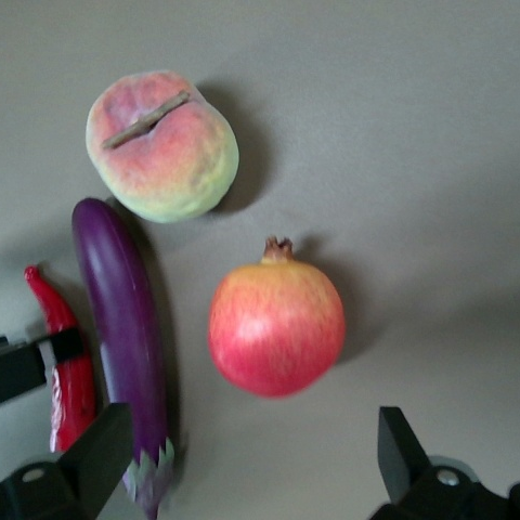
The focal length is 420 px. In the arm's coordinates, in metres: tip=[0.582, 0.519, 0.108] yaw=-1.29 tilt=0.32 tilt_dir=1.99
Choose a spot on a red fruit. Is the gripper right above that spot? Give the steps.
Red fruit: pixel (275, 326)
Where the gripper would land: (293, 367)
Offset right in the picture ≈ -0.008 m
Offset up in the picture ≈ 0.021 m
Picture right, in the arm's axes = (cos(yaw), sin(yaw)) = (cos(-1.29), sin(-1.29)) = (0.277, -0.961)
Picture up, in the arm's axes = (-sin(yaw), cos(yaw)) = (0.961, 0.277)
Move = offset right × picture right + offset up × picture up = -0.008 × (0.277, -0.961) + 0.021 × (0.961, 0.277) = (0.018, 0.014) m
Target = tip + move = (0.582, 0.519) + (0.018, 0.014) = (0.600, 0.533) m
Distance to move = √(0.018² + 0.014²) = 0.023 m
Lined up (within 0.02 m)? 0.023 ≥ 0.02, so no
